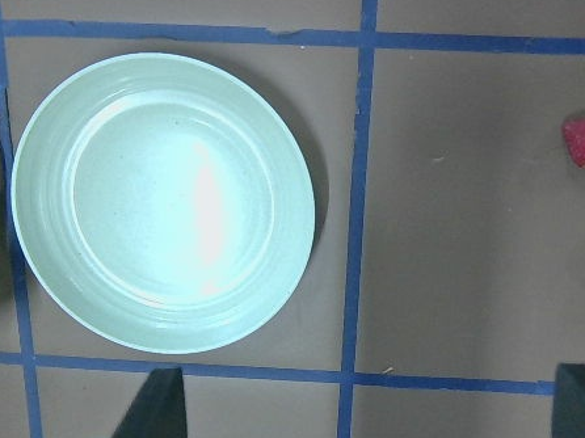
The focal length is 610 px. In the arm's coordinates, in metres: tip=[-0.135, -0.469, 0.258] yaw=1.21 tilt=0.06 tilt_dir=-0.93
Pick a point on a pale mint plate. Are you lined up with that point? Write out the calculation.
Pale mint plate: pixel (163, 196)
Spot straight below the gripper: (362, 189)
Offset right in the image ≈ -0.133 m
Offset up in the image ≈ -0.002 m
Image right, in the arm's axes = (cos(yaw), sin(yaw)) = (cos(1.21), sin(1.21)) = (0.353, 0.936)
Image up, in the arm's axes = (-sin(yaw), cos(yaw)) = (-0.936, 0.353)
Move = offset right × image right + offset up × image up = -0.133 × (0.353, 0.936) + (-0.002) × (-0.936, 0.353) = (-0.045, -0.125) m
New position = tip + move = (-0.135, -0.469) + (-0.045, -0.125) = (-0.180, -0.594) m
Distance to move = √((-0.045)² + (-0.125)²) = 0.133 m
Lined up (within 0.02 m)? 0.133 ≥ 0.02, so no
